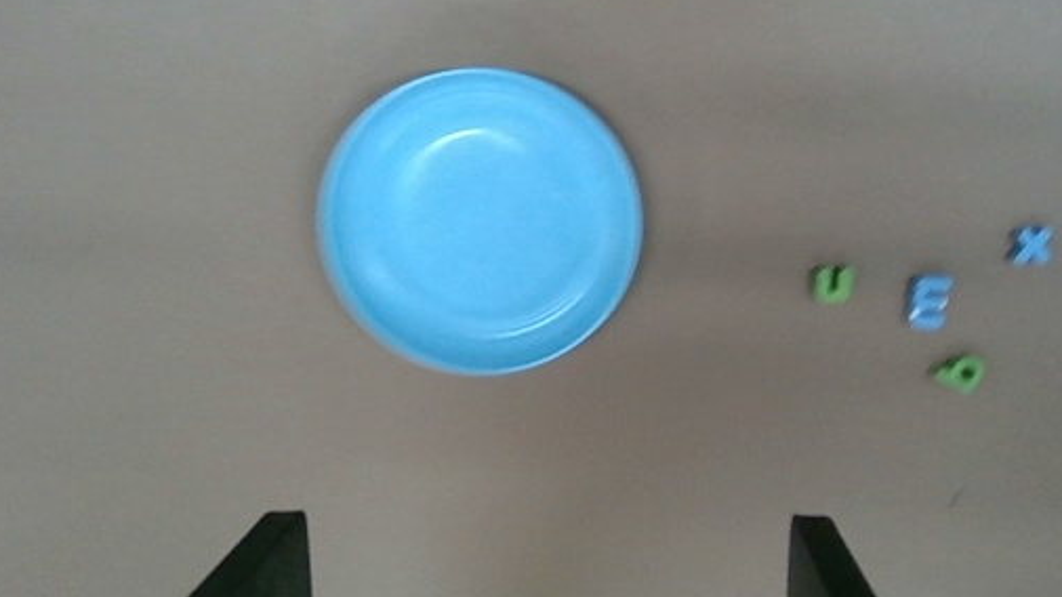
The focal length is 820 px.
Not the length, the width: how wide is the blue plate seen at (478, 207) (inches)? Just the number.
8.0
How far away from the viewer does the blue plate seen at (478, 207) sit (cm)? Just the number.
53.5
